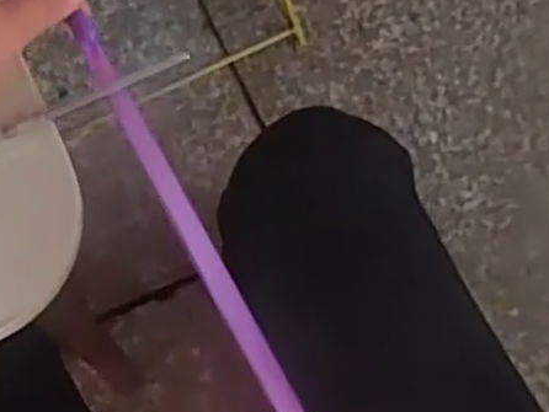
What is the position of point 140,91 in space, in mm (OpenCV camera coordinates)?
(-184, -158, 1163)

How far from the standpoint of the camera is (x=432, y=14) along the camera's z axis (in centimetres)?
123.9

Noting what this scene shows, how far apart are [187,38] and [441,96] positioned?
1.189ft

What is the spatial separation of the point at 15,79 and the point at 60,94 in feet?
2.70

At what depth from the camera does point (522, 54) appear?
1.25 metres

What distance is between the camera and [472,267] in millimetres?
1147

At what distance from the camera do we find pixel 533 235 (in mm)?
1159

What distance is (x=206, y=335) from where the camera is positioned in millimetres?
1071

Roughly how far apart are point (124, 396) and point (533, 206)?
1.949 feet

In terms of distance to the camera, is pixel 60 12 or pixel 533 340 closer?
pixel 60 12

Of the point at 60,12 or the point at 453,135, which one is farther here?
the point at 453,135

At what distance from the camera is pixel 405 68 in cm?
121.3

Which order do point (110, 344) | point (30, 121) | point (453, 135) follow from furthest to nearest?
point (453, 135)
point (110, 344)
point (30, 121)

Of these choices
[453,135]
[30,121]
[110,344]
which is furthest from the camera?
[453,135]

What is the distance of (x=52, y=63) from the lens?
1.17m

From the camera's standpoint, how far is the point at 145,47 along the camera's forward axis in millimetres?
1207

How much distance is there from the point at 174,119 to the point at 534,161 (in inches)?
19.35

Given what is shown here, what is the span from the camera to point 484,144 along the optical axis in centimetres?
119.2

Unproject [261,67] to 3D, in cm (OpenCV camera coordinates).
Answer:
(-2.0, -19.4, 119.9)

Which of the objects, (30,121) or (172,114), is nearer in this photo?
(30,121)

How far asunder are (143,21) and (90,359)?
1.618 ft

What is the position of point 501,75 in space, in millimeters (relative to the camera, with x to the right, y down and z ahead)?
(315, -181, 1235)

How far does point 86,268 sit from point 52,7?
29.51 inches
